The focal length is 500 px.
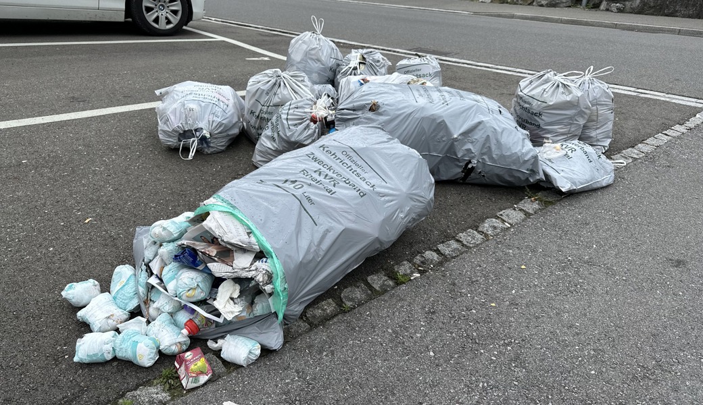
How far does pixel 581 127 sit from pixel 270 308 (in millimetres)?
3210

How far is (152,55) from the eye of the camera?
265 inches

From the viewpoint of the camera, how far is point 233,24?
10.2 meters

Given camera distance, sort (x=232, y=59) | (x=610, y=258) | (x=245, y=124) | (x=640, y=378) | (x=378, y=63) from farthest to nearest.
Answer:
(x=232, y=59) → (x=378, y=63) → (x=245, y=124) → (x=610, y=258) → (x=640, y=378)

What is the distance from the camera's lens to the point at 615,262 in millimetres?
2871

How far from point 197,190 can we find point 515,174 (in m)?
2.23

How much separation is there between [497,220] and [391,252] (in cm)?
85

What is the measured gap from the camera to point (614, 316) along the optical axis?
2.45m

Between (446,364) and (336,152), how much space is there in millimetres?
1222

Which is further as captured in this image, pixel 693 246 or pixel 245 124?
pixel 245 124

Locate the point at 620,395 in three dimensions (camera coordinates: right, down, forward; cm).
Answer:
(108, 78, 202)

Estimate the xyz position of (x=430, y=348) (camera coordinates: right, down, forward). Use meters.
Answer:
(0.35, 0.65, 2.22)

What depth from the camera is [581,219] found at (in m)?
3.33

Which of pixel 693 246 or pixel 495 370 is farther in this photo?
pixel 693 246

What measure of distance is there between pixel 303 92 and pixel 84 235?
1.89 meters

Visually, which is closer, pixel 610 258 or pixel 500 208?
pixel 610 258

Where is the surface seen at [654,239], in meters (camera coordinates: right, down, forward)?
(1.88, 0.23, 3.12)

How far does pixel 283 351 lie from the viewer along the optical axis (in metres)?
2.18

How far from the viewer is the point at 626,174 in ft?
13.1

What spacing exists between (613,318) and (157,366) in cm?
211

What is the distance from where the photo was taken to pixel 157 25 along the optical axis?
26.0 feet

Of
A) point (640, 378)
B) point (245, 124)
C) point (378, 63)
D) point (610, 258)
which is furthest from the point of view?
point (378, 63)

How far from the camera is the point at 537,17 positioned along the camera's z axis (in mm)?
13164
